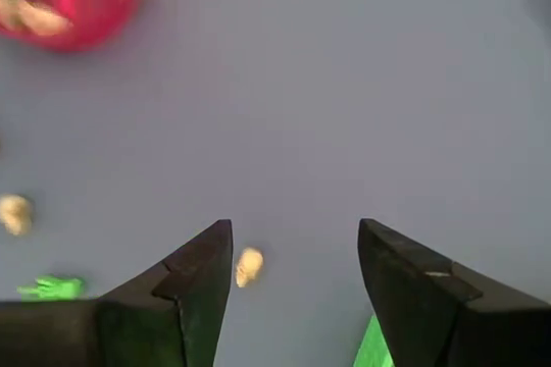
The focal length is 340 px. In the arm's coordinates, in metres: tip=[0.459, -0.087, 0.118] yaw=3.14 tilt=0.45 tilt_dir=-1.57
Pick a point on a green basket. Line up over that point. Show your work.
Green basket: pixel (369, 352)
Spot straight below the gripper: (280, 226)
Offset right in the image ≈ 0.054 m
Offset up in the image ≈ -0.077 m
Image right, in the arm's axes = (cos(yaw), sin(yaw)) = (cos(3.14), sin(3.14)) = (-1.000, 0.002)
Image up, in the arm's axes = (-sin(yaw), cos(yaw)) = (-0.002, -1.000)
Move = offset right × image right + offset up × image up = 0.054 × (-1.000, 0.002) + (-0.077) × (-0.002, -1.000) = (-0.054, 0.077) m
Target = tip + move = (0.459, -0.087) + (-0.054, 0.077) = (0.405, -0.010) m
Distance to move = √((-0.054)² + 0.077²) = 0.094 m
Lined up before moving (within 0.02 m)? 0.094 ≥ 0.02, so no
